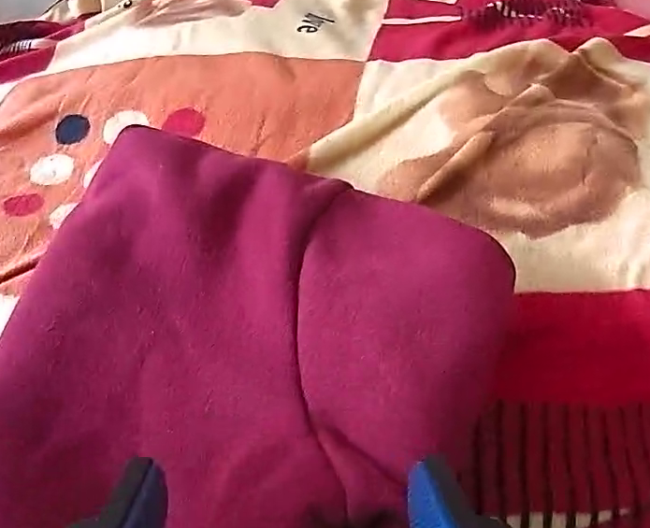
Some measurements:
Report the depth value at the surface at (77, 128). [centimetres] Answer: Looks like 41.0 cm.
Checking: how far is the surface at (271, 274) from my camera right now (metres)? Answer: 0.226 m from the camera.
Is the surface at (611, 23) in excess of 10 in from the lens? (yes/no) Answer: yes
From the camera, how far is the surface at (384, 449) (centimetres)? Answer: Maybe 16.2 cm.
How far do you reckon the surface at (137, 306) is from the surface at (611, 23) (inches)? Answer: About 20.8 in.
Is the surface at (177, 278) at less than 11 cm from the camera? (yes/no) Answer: no
